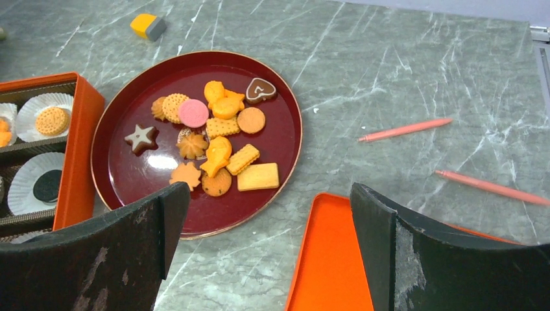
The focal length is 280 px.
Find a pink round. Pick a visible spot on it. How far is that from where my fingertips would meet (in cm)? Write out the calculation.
Where the fingertips would meet: at (269, 189), depth: about 14.9 cm
Pink round: at (193, 113), depth: about 42.1 cm
Ahead = object depth - fingertip depth = 42.1 - 14.9 = 27.2 cm
Right of the fingertips: about -12.4 cm
Down from the fingertips: about -8.0 cm
Distance = sqrt(ahead^2 + right^2 + down^2) = sqrt(27.2^2 + (-12.4)^2 + (-8.0)^2) = 30.9 cm
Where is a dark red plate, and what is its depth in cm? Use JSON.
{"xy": [130, 176], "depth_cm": 40.0}
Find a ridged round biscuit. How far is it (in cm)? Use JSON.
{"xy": [174, 100], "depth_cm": 42.5}
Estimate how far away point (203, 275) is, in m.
0.344
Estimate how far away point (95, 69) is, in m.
0.494
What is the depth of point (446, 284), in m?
0.064
